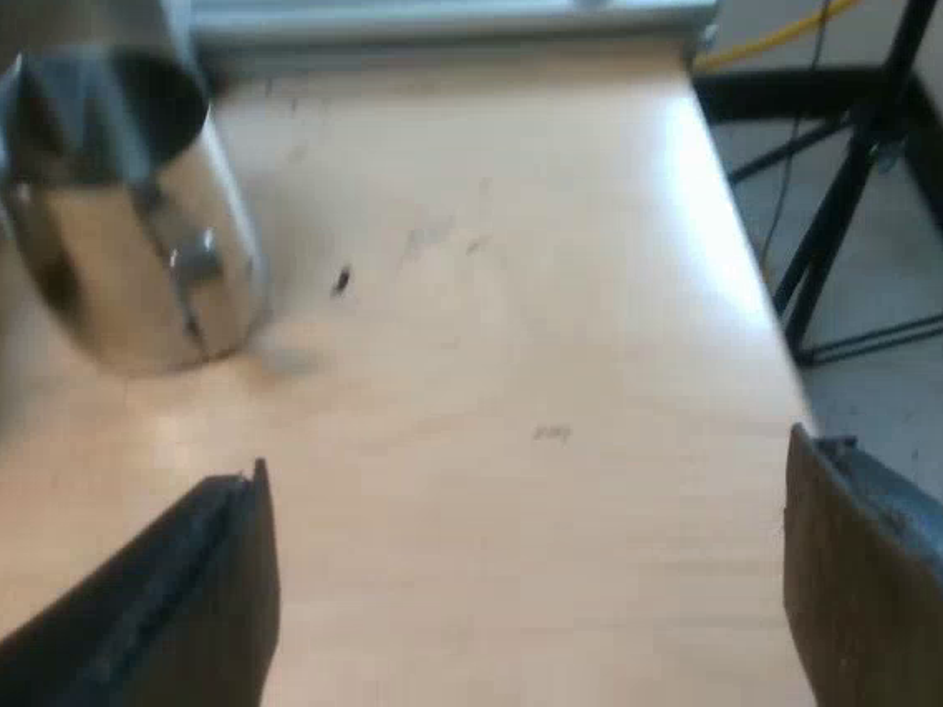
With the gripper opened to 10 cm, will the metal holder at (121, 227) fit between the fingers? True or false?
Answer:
true
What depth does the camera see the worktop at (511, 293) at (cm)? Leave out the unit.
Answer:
39.4
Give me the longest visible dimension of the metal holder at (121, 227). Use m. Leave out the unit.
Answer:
0.112
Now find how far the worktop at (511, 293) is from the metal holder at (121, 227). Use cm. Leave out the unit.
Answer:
14.7
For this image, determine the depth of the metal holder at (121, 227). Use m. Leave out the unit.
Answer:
0.308
